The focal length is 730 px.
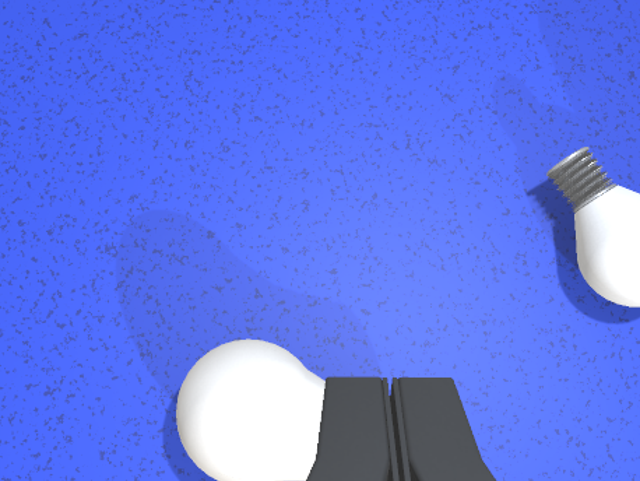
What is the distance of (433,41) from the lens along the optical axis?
292mm

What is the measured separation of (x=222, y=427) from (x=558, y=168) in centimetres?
14.3

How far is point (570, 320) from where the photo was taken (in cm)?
26.4

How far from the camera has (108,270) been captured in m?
0.26

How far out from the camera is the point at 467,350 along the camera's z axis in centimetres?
25.9

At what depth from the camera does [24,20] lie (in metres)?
0.28

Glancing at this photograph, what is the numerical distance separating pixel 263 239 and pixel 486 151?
9.1cm

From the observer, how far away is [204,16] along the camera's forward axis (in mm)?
288

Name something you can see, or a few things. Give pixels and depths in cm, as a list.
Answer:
- bulb (250, 414): 20.5 cm

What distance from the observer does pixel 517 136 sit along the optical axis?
0.28m

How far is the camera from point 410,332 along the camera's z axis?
0.26 meters

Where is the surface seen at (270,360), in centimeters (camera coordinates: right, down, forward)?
(-1.5, 3.5, 21.5)

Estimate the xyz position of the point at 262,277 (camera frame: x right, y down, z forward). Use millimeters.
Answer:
(-21, 13, 261)
